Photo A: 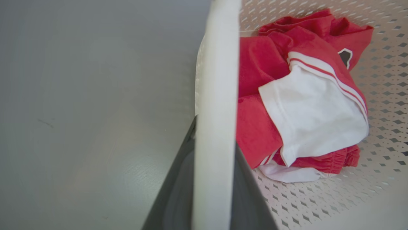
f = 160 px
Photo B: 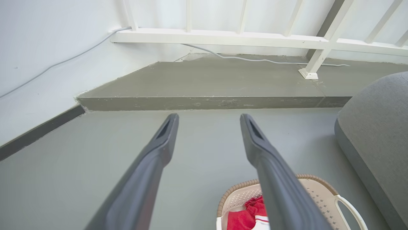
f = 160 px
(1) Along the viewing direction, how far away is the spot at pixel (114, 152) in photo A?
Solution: Approx. 0.198 m
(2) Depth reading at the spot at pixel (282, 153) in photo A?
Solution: Approx. 0.156 m
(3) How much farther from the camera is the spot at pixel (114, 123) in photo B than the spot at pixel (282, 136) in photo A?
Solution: 0.439 m
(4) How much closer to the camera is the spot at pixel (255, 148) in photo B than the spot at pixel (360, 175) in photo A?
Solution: 0.101 m
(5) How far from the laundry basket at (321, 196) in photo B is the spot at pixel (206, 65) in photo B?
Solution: Approx. 0.641 m
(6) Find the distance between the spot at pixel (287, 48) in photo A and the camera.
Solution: Approx. 0.144 m
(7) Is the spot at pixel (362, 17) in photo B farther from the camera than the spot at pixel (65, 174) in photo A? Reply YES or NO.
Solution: YES
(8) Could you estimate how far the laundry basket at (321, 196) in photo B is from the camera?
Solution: Approx. 0.363 m
